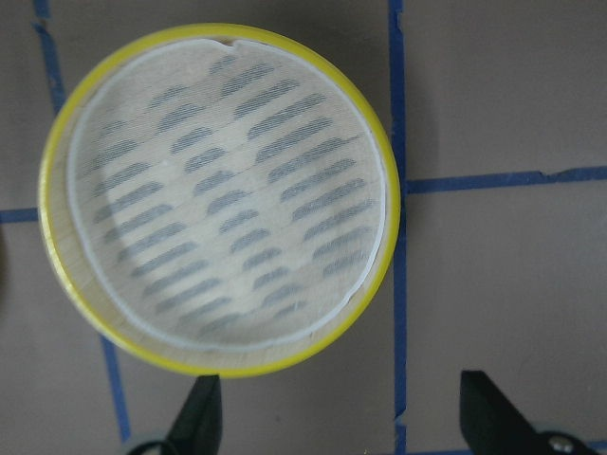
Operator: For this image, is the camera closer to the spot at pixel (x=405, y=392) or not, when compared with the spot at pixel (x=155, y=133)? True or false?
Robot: False
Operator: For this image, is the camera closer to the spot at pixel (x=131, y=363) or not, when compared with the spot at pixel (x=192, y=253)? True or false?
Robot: False
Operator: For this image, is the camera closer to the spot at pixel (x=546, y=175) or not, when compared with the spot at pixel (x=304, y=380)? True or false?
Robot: True
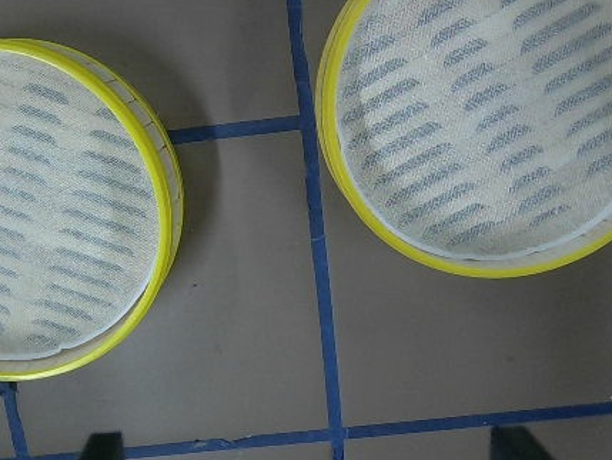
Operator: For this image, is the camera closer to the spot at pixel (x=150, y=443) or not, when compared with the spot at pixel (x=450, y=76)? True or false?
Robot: False
